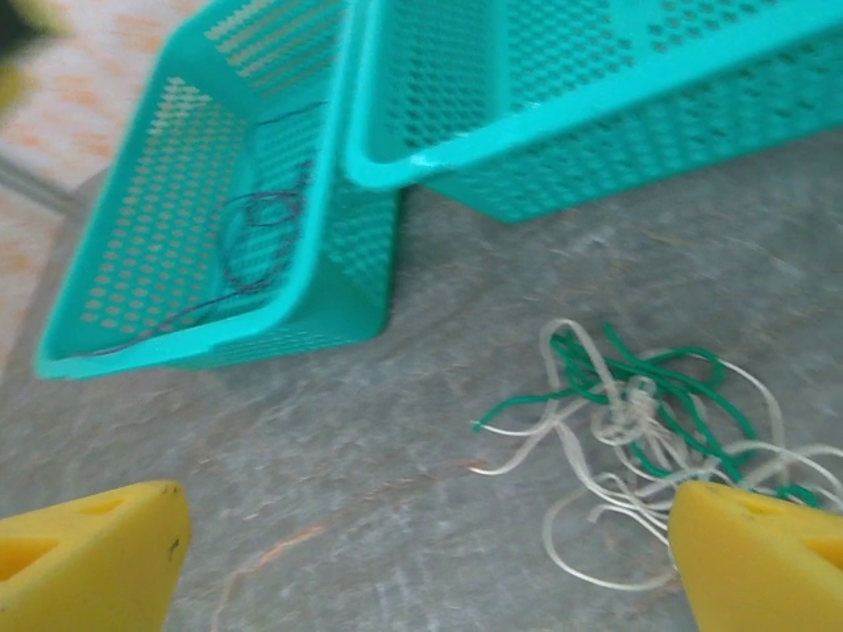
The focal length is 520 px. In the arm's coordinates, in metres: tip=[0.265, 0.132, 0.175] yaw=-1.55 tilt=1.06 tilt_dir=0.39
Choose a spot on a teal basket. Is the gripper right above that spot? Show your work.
Teal basket: at (445, 92)
Where the gripper would land: (639, 551)
Gap right in the image ≈ -0.052 m
Gap up in the image ≈ 0.256 m
Image right, in the arm's axes = (cos(yaw), sin(yaw)) = (cos(-1.55), sin(-1.55)) = (0.021, -1.000)
Image up, in the arm's axes = (-sin(yaw), cos(yaw)) = (1.000, 0.021)
Move = gap right × image right + gap up × image up = -0.052 × (0.021, -1.000) + 0.256 × (1.000, 0.021) = (0.255, 0.057) m
New position = tip + move = (0.265, 0.132) + (0.255, 0.057) = (0.520, 0.189) m
Distance to move = √(0.255² + 0.057²) = 0.261 m
Lined up (within 0.02 m)? 0.261 ≥ 0.02, so no
